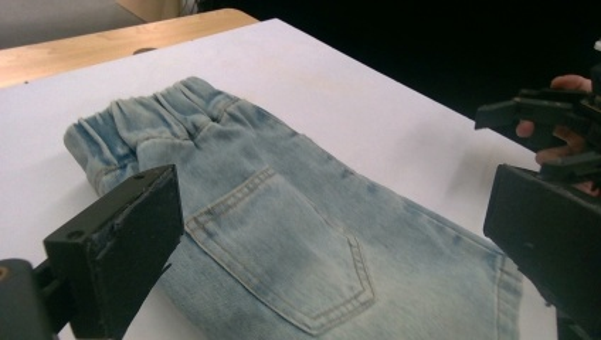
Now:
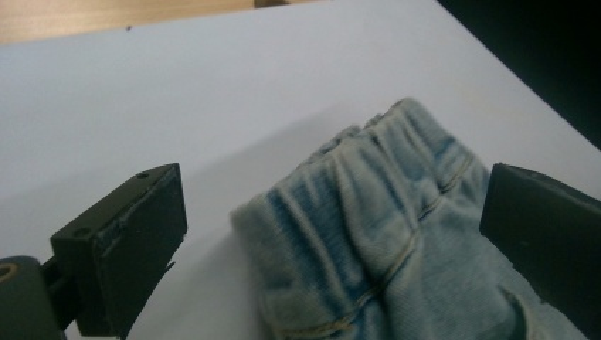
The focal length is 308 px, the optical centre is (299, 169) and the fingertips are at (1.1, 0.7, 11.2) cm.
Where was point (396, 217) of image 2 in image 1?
[160, 128]
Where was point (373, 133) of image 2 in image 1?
[155, 95]
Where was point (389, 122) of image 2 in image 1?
[168, 89]
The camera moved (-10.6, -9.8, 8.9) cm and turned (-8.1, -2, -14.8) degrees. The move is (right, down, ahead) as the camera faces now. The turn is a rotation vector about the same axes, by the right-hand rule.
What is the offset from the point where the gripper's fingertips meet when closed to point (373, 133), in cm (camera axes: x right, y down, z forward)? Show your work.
Same point in image 1: (155, 95)
Lens distortion: small
Corrected for the turn = (155, 95) rotated by (8.1, 2, 14.8) degrees = (191, 14)
Disparity in x = 191 - 373 = -182 px
Pixels from centre = 191 - 299 = -108 px
Depth = (focal length · move right - pixels from centre · move ahead) / disparity = (308 · (-10.6) - (-108) · 8.9) / (-182) = (-3264.8 - (-961.2)) / (-182) = -2303.6 / (-182) = 12.7 cm
Right of the camera = (x - centre x) · depth / focal length = (373 - 299) · 12.7 / 308 = 3.1 cm
Down from the camera = (y - centre y) · depth / focal length = (133 - 169) · 12.7 / 308 = -1.5 cm
From the fingertips = (right, down, depth) - fingertips = (3.1, -1.5, 12.7) - (1.1, 0.7, 11.2) = (2.0, -2.2, 1.5) cm
Between the fingers? no
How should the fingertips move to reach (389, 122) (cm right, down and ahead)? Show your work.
Same point in image 1: (168, 89)
Lens distortion: small
Corrected for the turn = (168, 89) rotated by (8.1, 2, 14.8) degrees = (205, 11)
Disparity in x = 205 - 389 = -184 px
Pixels from centre = 205 - 299 = -94 px
Depth = (focal length · move right - pixels from centre · move ahead) / disparity = (308 · (-10.6) - (-94) · 8.9) / (-184) = (-3264.8 - (-836.6)) / (-184) = -2428.2 / (-184) = 13.2 cm
Right of the camera = (x - centre x) · depth / focal length = (389 - 299) · 13.2 / 308 = 3.9 cm
Down from the camera = (y - centre y) · depth / focal length = (122 - 169) · 13.2 / 308 = -2.0 cm
From the fingertips = (right, down, depth) - fingertips = (3.9, -2.0, 13.2) - (1.1, 0.7, 11.2) = (2.8, -2.7, 2.0) cm
Between the fingers? no
